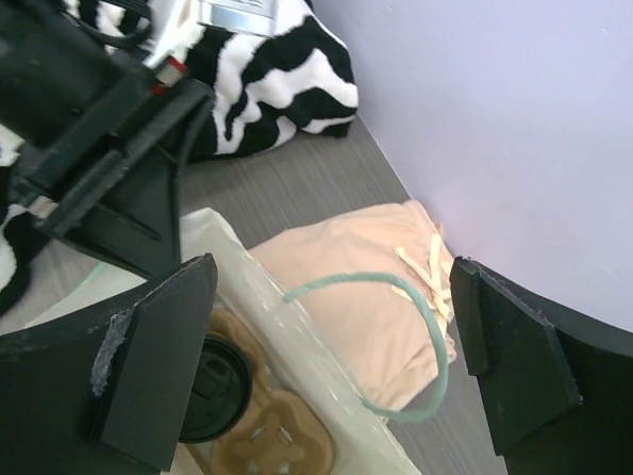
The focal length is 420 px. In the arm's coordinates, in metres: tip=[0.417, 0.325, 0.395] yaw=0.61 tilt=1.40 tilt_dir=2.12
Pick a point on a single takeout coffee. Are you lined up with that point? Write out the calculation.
Single takeout coffee: at (223, 383)
Going straight down, the gripper lands at: (233, 373)
Gap right in the image ≈ -0.007 m
Gap up in the image ≈ -0.008 m
Image right, in the arm's axes = (cos(yaw), sin(yaw)) = (cos(0.61), sin(0.61)) = (0.820, 0.573)
Image up, in the arm's axes = (-sin(yaw), cos(yaw)) = (-0.573, 0.820)
Move = gap right × image right + gap up × image up = -0.007 × (0.820, 0.573) + (-0.008) × (-0.573, 0.820) = (-0.001, -0.011) m
Goal = tip + move = (0.417, 0.325) + (-0.001, -0.011) = (0.416, 0.314) m
Length of the move = √((-0.001)² + (-0.011)²) = 0.011 m
Lined up (within 0.02 m)? 0.011 < 0.02, so yes
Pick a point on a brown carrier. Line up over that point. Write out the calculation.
Brown carrier: at (265, 438)
Going straight down, the gripper lands at: (233, 373)
Gap right in the image ≈ 0.056 m
Gap up in the image ≈ -0.044 m
Image right, in the arm's axes = (cos(yaw), sin(yaw)) = (cos(0.61), sin(0.61)) = (0.820, 0.573)
Image up, in the arm's axes = (-sin(yaw), cos(yaw)) = (-0.573, 0.820)
Move = gap right × image right + gap up × image up = 0.056 × (0.820, 0.573) + (-0.044) × (-0.573, 0.820) = (0.071, -0.004) m
Goal = tip + move = (0.417, 0.325) + (0.071, -0.004) = (0.488, 0.321) m
Length of the move = √(0.071² + (-0.004)²) = 0.071 m
Lined up before moving (within 0.02 m)? 0.071 ≥ 0.02, so no
